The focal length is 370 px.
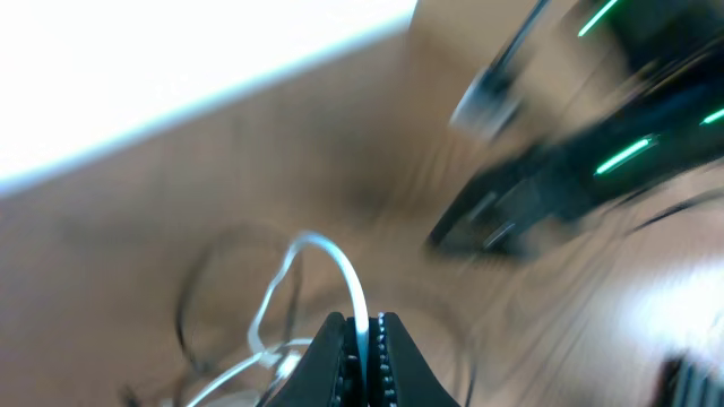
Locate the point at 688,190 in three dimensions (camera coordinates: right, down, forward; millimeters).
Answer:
(607, -25, 682)

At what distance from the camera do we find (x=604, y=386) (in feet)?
1.442

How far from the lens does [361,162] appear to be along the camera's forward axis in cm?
56.2

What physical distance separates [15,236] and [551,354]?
2.058 feet

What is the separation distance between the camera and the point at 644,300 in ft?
1.730

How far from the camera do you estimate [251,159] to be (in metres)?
0.520

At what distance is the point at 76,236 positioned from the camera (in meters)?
0.406

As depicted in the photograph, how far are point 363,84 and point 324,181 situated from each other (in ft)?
0.809

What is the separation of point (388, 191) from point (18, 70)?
44.0cm

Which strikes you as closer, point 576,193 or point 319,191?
point 576,193

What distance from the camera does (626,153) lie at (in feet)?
0.722

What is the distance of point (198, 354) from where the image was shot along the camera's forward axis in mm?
367

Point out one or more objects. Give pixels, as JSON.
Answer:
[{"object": "white cable", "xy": [310, 237]}]

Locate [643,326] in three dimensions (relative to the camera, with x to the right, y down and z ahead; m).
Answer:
(0.383, 0.169, 0.501)

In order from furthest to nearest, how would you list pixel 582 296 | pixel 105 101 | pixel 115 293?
pixel 582 296, pixel 105 101, pixel 115 293

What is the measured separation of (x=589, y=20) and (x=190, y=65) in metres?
0.493

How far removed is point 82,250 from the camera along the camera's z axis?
0.399 meters

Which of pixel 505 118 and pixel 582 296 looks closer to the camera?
pixel 505 118
